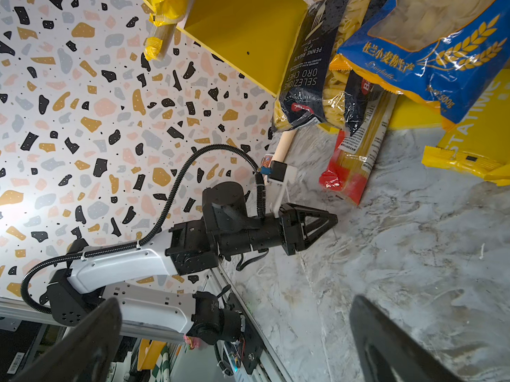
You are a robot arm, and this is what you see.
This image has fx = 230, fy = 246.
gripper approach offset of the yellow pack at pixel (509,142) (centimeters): 18.1
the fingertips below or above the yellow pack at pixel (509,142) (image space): below
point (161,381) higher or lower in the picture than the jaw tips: lower
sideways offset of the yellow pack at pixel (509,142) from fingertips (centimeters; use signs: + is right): +30.7
